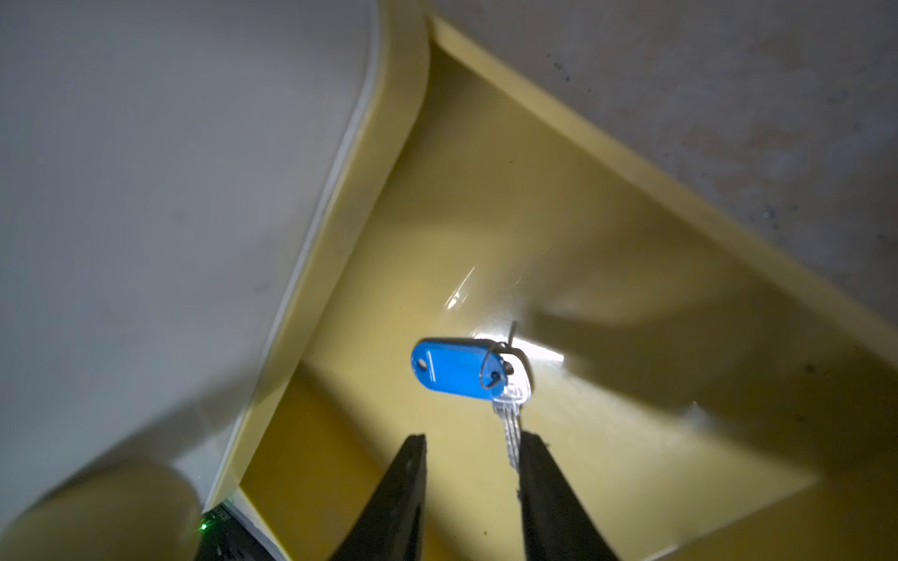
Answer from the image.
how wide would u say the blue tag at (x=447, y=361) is Approximately 2.3 centimetres.
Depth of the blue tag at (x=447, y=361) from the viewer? Its depth is about 13.7 centimetres.
